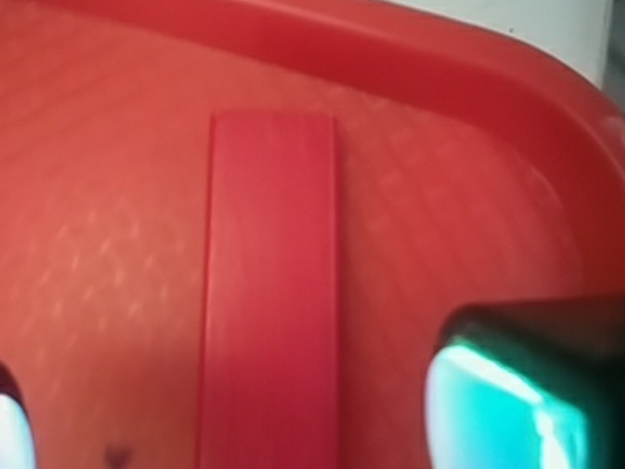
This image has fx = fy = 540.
Can you tell how far the surface at (122, 119) is from the camera? Report lengths in inches.
5.3 inches.
How far off is the block seen at (269, 337) from whoever took this picture? Report lengths in inches.
4.6 inches.
how about the surface at (165, 336), is it farther than 3.2 inches from the camera
Answer yes or no.
Yes.
nearer the camera? the surface at (606, 139) or the surface at (606, 7)
The surface at (606, 139).
Camera-to-surface at (62, 25) range? Report lengths in inches.
5.4 inches.
6 inches — is the surface at (70, 390) closer than that to the camera? Answer yes or no.
Yes.
Depth to the surface at (358, 302), please. Report lengths in inches.
5.2 inches.
